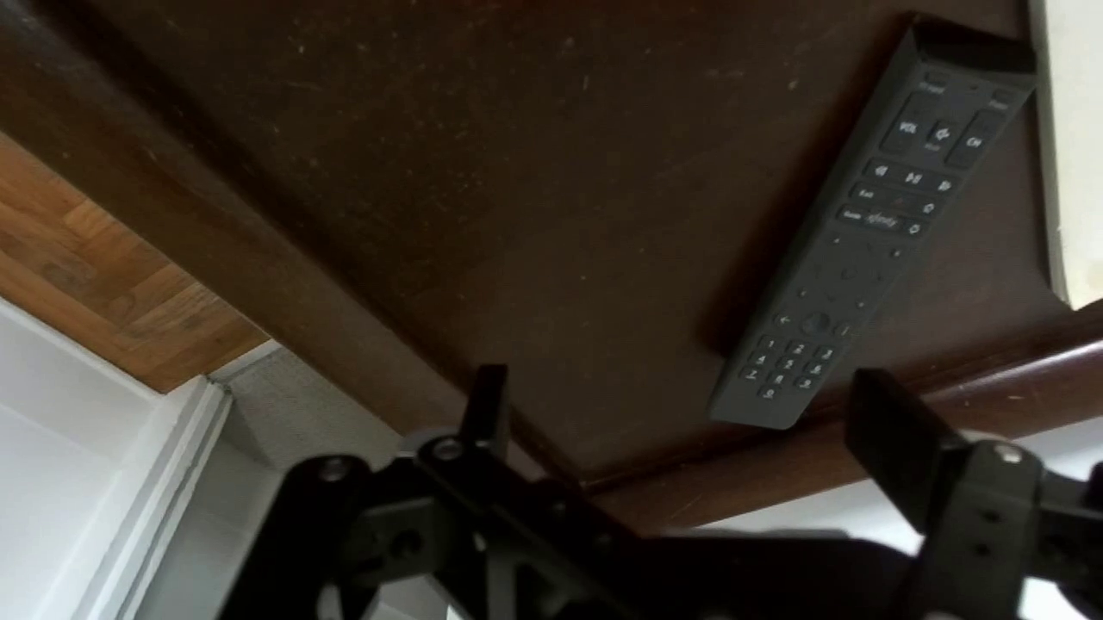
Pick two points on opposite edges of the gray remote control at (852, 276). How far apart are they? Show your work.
Actual size ≈ 17.9 cm
Edge pixels: (771, 428), (984, 34)
Size in pixels = √((984 - 771)² + (428 - 34)²) = 448 px
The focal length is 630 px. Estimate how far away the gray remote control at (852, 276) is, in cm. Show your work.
Distance = focal length × actual size / size in pixels = 630 × 17.9 / 448 = 25.2 cm
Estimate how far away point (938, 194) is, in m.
0.224
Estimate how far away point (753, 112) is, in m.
0.223
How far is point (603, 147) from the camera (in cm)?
23.1
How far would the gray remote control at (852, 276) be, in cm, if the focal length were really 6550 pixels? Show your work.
Distance = focal length × actual size / size in pixels = 6550 × 17.9 / 448 = 261.7 cm
